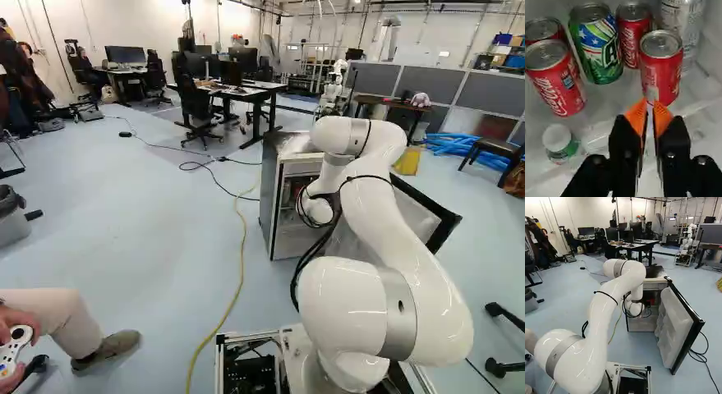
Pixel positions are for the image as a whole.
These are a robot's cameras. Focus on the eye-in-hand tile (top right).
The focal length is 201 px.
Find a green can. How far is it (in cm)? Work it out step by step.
Position in the image: (598, 49)
Endpoints: (586, 4), (607, 83)
Apparent size = √((607 - 586)² + (83 - 4)²) = 82 px
Real size ≈ 12.1 cm
Depth = focal length · real size / apparent size = 201 · 12.1 / 82 = 29.7 cm
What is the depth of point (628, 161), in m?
0.124
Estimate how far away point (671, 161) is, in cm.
12.5
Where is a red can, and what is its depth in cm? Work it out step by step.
Position in the image: (661, 71)
Endpoints: (639, 67), (681, 67)
Apparent size = 681 - 639 = 42 px
Real size ≈ 5.3 cm
Depth = focal length · real size / apparent size = 201 · 5.3 / 42 = 25.4 cm
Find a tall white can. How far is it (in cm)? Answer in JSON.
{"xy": [683, 12], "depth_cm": 25.3}
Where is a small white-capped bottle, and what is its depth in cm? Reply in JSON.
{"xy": [560, 143], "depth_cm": 30.6}
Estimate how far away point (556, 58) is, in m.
0.234
